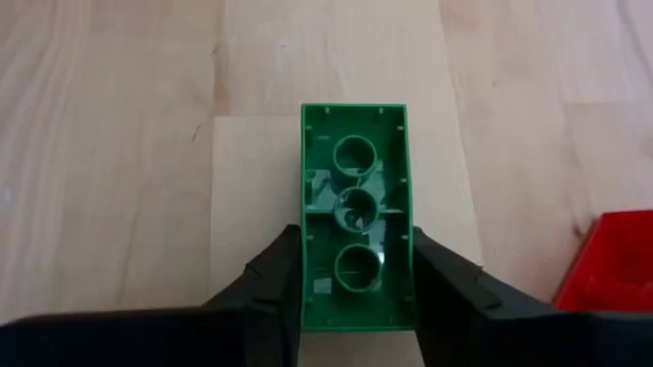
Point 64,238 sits 3.5 inches from the camera.
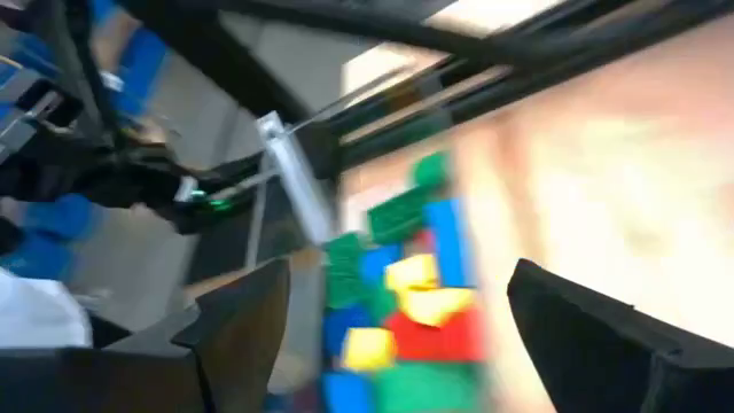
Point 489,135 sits 13.1 inches from the camera.
